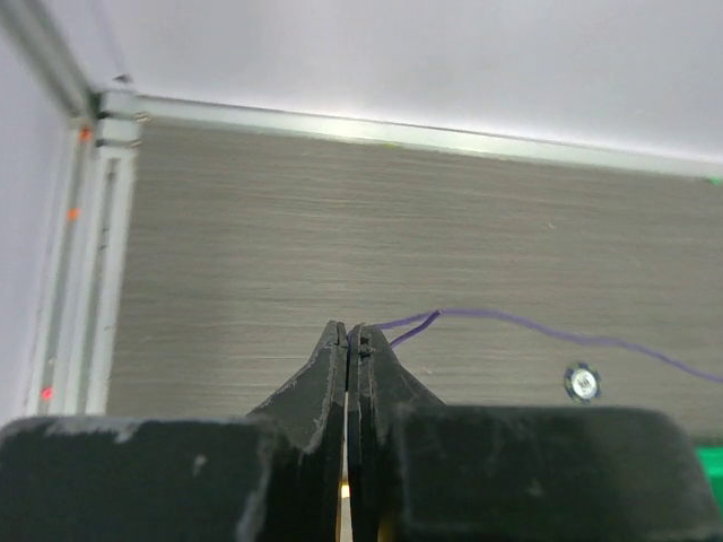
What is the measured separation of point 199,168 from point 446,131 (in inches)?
10.30

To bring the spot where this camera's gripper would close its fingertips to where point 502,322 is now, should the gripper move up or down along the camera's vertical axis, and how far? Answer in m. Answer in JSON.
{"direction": "down", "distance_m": 0.033}

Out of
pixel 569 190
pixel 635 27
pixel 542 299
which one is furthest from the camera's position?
pixel 569 190

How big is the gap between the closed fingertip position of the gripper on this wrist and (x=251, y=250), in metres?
0.33

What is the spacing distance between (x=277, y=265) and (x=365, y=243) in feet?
0.29

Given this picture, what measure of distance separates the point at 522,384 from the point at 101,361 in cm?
38.7

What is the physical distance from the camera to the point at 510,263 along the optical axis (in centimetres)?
50.6

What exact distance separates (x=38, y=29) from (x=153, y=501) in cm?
45.1

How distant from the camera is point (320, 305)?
0.46 metres

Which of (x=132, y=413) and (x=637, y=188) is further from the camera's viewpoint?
(x=637, y=188)

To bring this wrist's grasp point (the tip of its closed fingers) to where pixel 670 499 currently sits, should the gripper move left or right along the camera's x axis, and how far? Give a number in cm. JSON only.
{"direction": "right", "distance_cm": 2.2}

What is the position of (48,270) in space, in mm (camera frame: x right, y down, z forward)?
(-284, -1, 441)

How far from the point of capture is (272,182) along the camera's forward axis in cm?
47.5

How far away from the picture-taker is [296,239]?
0.47 meters

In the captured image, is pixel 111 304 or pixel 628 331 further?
pixel 628 331

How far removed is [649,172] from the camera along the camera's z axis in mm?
571

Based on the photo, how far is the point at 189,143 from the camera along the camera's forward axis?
1.534ft

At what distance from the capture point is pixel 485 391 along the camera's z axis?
470 mm

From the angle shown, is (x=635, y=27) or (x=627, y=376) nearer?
(x=635, y=27)

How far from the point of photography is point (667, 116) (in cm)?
51.4

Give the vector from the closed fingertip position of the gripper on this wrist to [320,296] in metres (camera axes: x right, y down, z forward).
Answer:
(-0.036, 0.005, 0.310)

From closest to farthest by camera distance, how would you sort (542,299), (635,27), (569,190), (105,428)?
(105,428) < (635,27) < (542,299) < (569,190)

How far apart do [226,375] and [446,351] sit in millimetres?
206

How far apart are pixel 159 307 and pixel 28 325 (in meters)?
0.11

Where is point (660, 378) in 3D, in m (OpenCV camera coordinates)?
(0.317, 0.114, 0.511)

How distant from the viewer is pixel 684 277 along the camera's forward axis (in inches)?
21.46

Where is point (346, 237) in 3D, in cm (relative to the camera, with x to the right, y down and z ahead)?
(-1.5, -3.3, 47.7)
